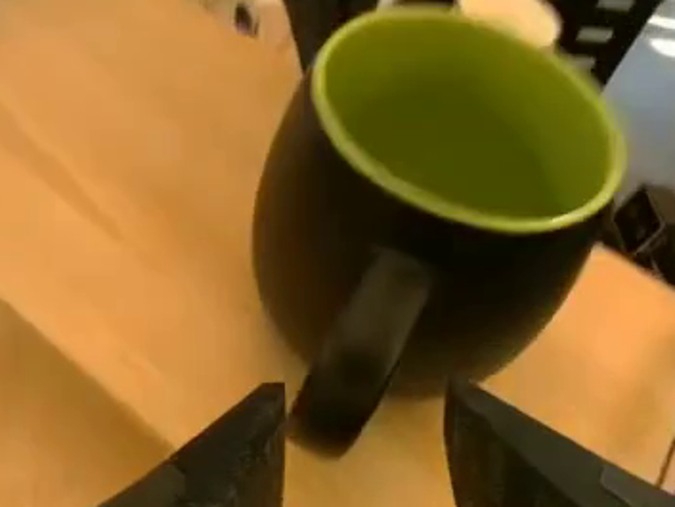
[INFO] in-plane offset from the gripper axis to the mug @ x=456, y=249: right: 0.026 metres; up: 0.015 metres
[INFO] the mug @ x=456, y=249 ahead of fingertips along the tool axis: 0.049 metres
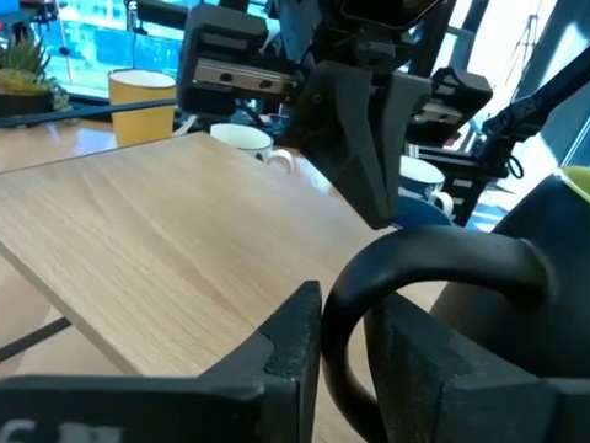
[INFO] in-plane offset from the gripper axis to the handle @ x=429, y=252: right: 0.018 metres; up: 0.019 metres
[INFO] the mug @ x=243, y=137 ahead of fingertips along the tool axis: 0.402 metres
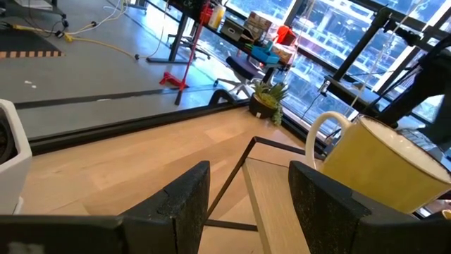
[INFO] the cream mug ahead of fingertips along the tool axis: 0.067 metres
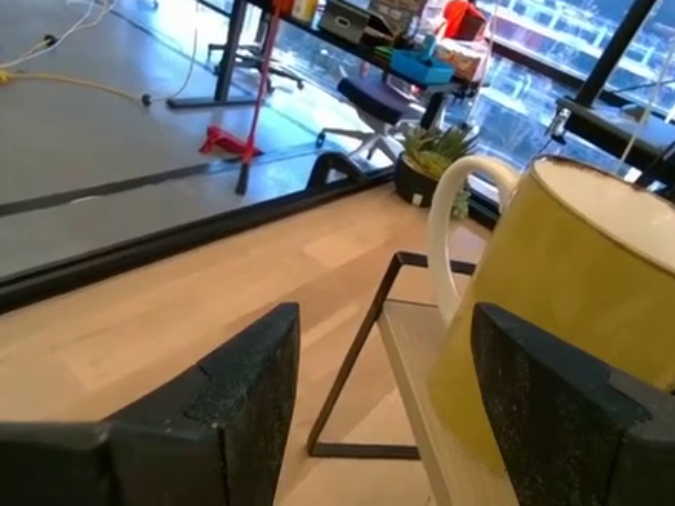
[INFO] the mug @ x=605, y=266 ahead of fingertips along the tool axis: 0.043 metres
